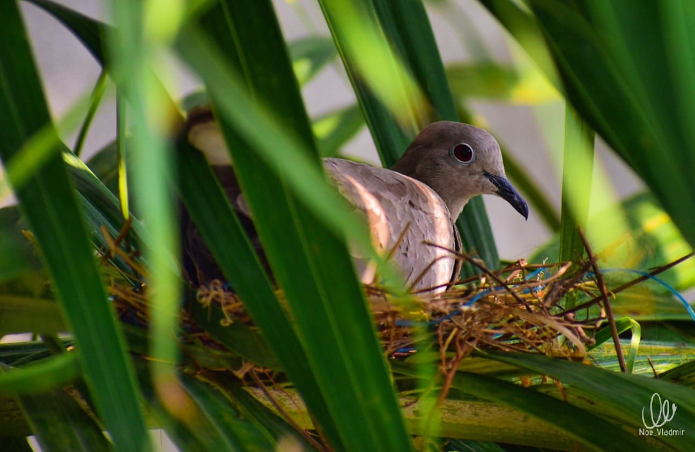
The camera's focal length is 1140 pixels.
The thin brown stick at 605,301 is how far from the camera? Report lengths in centimetres. -> 41.4 cm
Can you tell how much farther the camera is from the blurred green leaf at 547,411 than from the spot at 600,63? Report lengths in centimetres. -> 9.6 cm
Which of the spot at 199,192 and the nest is at the greater distance from the camera? -> the nest
What is the distance between the nest at 444,314 and the blurred green leaf at 547,411, measured point to point? Report lengths in centimetres. -> 7.1 cm
Between the bird at 382,200 and the thin brown stick at 605,301, what's the distance? Report lengths in centimetres. -> 11.0 cm
what is distance between the spot at 600,63 and the spot at 554,9
Report lengths in centimetres. -> 1.7 cm
Please report the distance between the lens and the bird. Report lengths in centimetres. -> 48.0 cm
The spot at 586,66 — depth? Report lengths in centimetres. -> 27.1 cm
